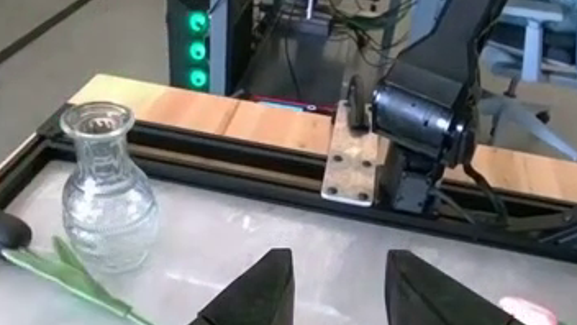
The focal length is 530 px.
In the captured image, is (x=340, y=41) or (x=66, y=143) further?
(x=340, y=41)

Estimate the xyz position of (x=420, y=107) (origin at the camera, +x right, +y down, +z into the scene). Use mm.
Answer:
(108, -45, 436)

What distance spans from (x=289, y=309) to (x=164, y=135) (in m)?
0.50

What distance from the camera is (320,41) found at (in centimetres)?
242.8

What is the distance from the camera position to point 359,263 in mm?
467

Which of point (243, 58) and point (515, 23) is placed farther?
point (243, 58)

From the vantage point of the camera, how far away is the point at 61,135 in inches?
21.80

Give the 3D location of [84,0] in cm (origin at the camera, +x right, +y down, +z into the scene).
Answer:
(-116.8, -92.2, 308.7)

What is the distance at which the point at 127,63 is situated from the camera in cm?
252.7

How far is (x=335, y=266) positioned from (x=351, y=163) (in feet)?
0.42

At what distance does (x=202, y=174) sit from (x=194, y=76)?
1.66 metres

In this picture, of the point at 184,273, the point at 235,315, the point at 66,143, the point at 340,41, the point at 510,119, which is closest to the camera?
the point at 235,315

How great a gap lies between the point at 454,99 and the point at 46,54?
2503 millimetres

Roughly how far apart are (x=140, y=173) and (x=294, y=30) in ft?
6.79

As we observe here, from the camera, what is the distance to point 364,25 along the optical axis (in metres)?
2.54

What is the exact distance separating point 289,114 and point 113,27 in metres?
2.47

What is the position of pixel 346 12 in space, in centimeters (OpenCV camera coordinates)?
(27.9, -71.7, 257.5)

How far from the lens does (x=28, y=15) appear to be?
2.86 meters

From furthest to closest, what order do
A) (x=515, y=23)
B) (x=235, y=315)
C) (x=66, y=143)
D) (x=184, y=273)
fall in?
(x=515, y=23), (x=66, y=143), (x=184, y=273), (x=235, y=315)

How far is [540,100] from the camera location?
2.61 metres

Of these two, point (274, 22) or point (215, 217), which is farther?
point (274, 22)

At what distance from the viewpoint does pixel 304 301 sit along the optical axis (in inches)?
16.81

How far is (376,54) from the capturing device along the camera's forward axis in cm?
256.2
